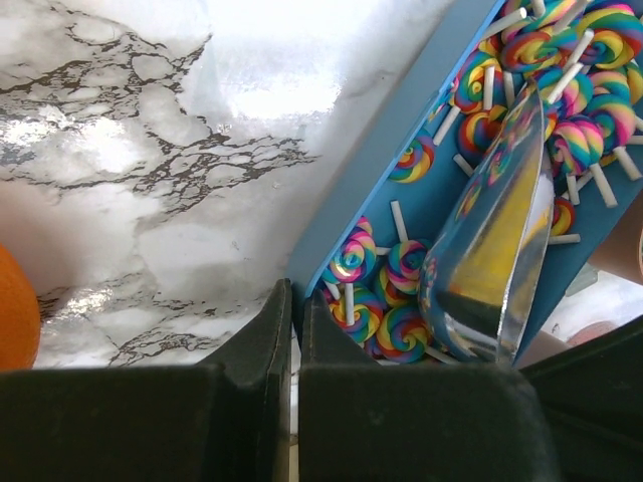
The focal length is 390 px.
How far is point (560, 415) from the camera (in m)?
0.120
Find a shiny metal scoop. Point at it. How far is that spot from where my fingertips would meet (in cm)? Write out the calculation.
Where the fingertips would meet: at (307, 295), depth ~ 14.9 cm
Shiny metal scoop: at (480, 268), depth ~ 13.1 cm
Forward = object depth - fingertip depth = 13.1 - 14.9 = -1.8 cm
Right of the fingertips ~ 5.9 cm
Down from the fingertips ~ -1.1 cm
Straight-line distance = sqrt(forward**2 + right**2 + down**2) = sqrt((-1.8)**2 + 5.9**2 + (-1.1)**2) = 6.3 cm
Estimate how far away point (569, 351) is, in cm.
12.3
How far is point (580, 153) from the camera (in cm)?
16.2
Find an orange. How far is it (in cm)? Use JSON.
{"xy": [18, 303], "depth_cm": 10.7}
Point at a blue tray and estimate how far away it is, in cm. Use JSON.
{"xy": [363, 191], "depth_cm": 13.4}
